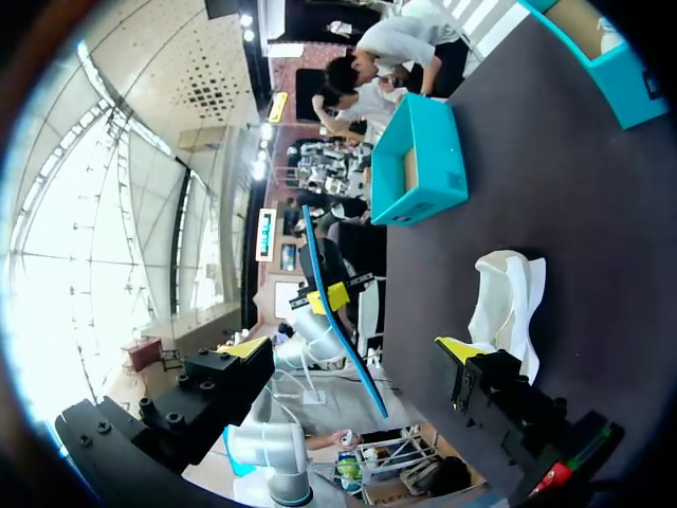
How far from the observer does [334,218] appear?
9.402 ft

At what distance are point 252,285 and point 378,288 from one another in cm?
673.8

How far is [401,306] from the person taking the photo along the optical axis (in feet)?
2.78

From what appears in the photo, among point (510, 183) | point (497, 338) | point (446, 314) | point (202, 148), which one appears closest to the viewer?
point (497, 338)

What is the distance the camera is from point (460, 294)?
49.3 cm

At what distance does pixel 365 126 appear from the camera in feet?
15.62

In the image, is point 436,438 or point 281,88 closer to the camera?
point 436,438

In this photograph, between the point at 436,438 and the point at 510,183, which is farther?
the point at 436,438

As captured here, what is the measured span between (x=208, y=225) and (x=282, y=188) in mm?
2669

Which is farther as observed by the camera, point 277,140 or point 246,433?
point 277,140

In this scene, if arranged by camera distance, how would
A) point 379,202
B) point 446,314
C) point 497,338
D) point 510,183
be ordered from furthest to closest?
point 379,202, point 446,314, point 510,183, point 497,338

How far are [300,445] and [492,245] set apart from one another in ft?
1.95

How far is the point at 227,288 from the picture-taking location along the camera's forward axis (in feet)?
22.18

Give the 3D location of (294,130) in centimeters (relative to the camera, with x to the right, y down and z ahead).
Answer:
(-174.3, -384.9, 565.1)

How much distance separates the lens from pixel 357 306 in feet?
4.99

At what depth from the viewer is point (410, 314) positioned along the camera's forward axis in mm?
761

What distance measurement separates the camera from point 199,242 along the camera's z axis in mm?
5503

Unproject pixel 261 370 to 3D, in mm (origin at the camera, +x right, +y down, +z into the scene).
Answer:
(-43, 53, 90)

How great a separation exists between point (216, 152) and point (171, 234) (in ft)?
8.68

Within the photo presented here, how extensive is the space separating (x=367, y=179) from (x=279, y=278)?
4730mm

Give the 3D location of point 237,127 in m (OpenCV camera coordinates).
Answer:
(-3.457, -3.966, 5.125)

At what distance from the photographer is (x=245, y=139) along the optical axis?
5603mm

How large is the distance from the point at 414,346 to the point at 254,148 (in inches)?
294.22
